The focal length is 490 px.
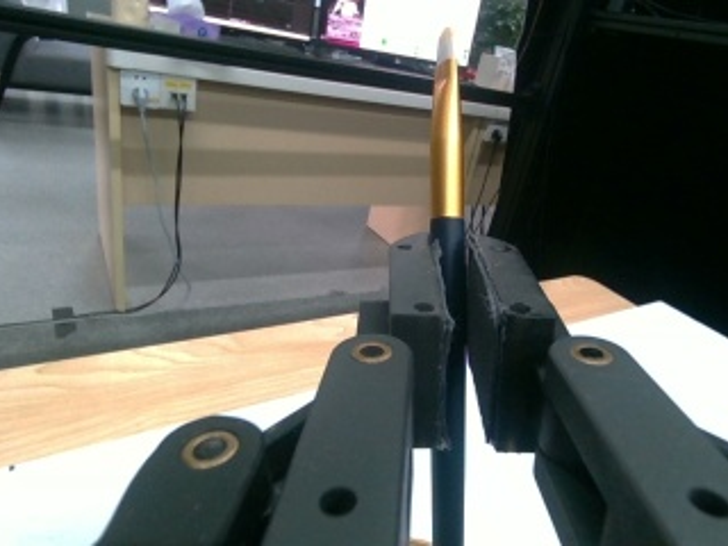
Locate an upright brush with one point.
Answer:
(444, 137)

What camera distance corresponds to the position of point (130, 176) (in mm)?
1349

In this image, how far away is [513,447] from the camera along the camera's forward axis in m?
0.080

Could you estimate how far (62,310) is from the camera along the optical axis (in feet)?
4.894

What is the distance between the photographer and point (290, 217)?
240.0 centimetres

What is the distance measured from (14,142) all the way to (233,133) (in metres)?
1.989

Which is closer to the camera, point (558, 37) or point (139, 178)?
point (558, 37)

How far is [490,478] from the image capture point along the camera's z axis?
10.93 inches

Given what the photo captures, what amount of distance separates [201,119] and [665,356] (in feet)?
4.107

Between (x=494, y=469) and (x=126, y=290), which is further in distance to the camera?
(x=126, y=290)

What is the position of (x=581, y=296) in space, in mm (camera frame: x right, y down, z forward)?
(252, 28, 554)

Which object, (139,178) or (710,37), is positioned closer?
(710,37)

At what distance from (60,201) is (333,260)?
117.5 cm

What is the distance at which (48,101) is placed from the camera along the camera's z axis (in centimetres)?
362.1

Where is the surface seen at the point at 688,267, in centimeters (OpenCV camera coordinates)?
(68.0, -1.2, 98.2)

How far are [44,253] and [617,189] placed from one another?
181.3 cm

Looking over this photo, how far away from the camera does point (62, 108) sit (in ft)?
11.545

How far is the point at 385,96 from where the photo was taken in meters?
1.499
